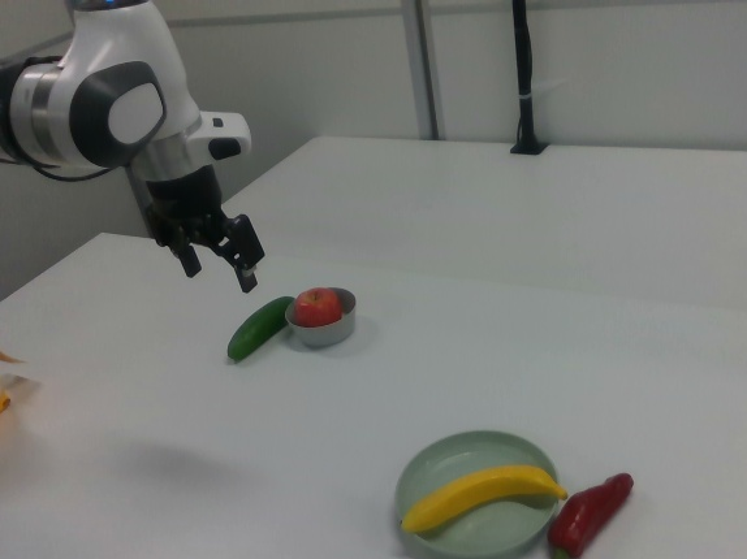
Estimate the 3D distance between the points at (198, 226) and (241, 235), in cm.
5.7
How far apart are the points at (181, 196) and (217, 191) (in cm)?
4.8
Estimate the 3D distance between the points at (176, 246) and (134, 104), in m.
0.258
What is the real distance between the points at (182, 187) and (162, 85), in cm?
11.7
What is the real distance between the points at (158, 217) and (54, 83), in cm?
25.5
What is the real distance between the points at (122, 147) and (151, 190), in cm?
13.9
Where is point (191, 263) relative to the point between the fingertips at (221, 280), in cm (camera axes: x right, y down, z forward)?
-4.0, -2.2, 0.9
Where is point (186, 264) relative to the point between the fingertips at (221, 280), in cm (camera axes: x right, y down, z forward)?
-4.5, -2.0, 0.2
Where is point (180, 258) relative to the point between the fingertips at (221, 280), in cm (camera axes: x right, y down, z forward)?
-5.0, -2.7, -0.6
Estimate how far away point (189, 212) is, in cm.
87.9
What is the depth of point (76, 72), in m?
0.714
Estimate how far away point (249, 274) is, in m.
0.944
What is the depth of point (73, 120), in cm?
70.3
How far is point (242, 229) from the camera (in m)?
0.898
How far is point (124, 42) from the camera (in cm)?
74.3
